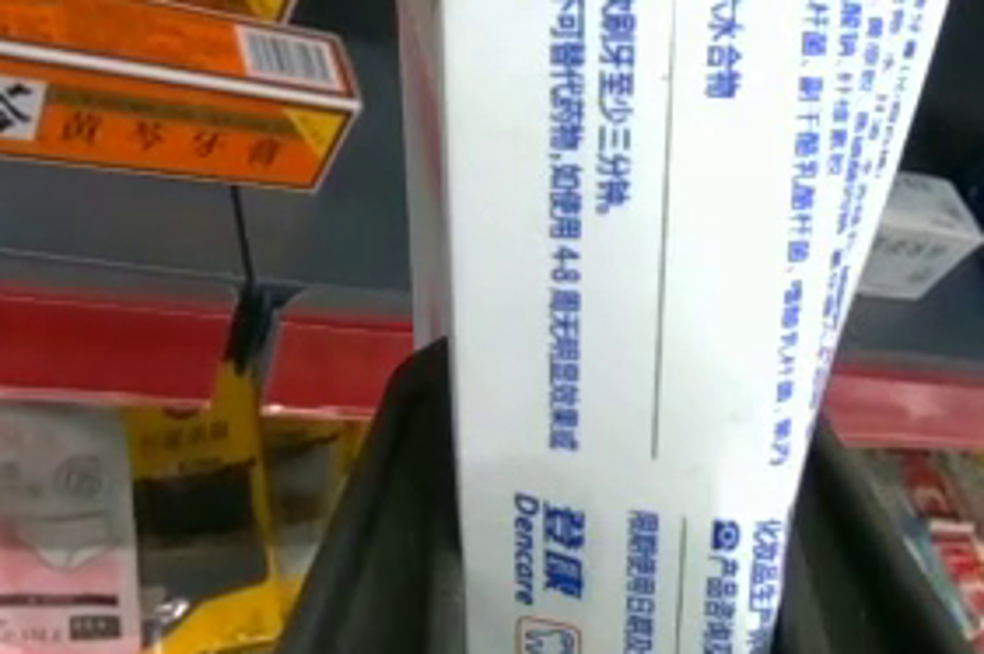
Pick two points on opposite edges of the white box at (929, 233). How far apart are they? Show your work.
Physical span ≈ 5.9 cm
Endpoints: (908, 298), (947, 182)
Span in the image = √((947 - 908)² + (298 - 182)²) = 122 px
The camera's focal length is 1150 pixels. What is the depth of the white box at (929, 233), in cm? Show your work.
Depth = focal length · physical span / span in the image = 1150 · 5.9 / 122 = 55.6 cm
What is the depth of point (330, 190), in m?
0.427
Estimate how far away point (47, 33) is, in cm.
34.2
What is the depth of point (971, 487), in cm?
126.4
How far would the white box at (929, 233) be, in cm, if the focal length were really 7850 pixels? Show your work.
Depth = focal length · physical span / span in the image = 7850 · 5.9 / 122 = 379.6 cm
